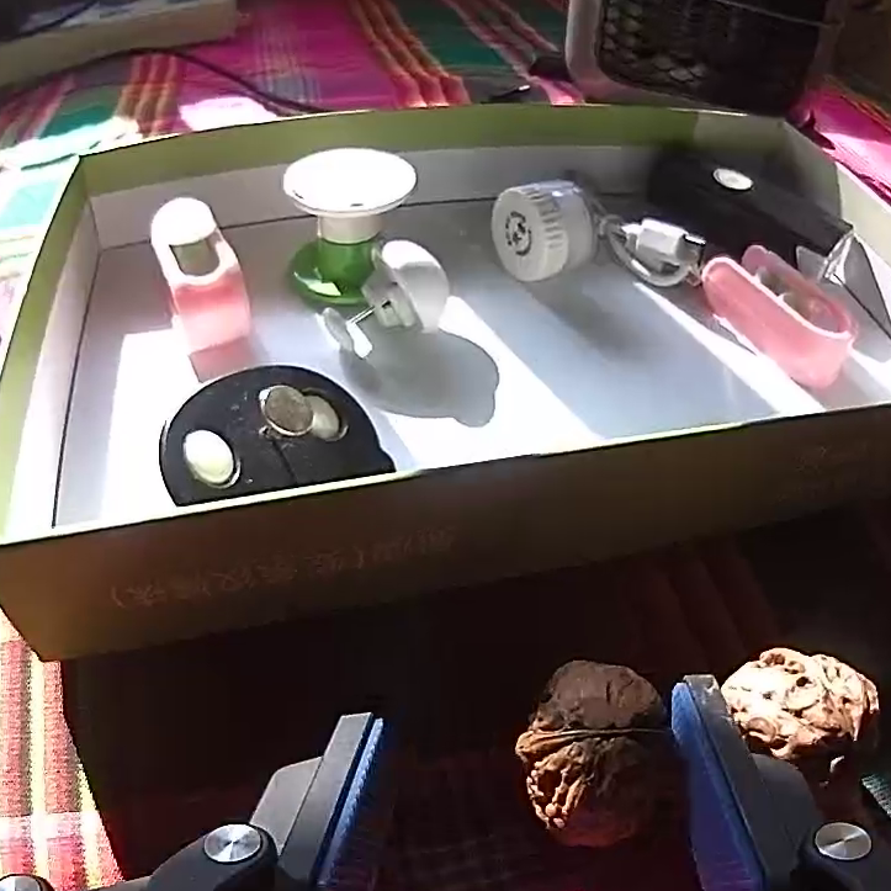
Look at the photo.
Operator: With the camera held level facing south, which way from centre lies the walnut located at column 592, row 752, east or west? Return JSON.
Robot: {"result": "west"}
Operator: One statement says the pink holder located at column 790, row 318 is right of the image centre; another says it is left. Which should be accepted, the first or the second? Return JSON.
Robot: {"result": "the first"}
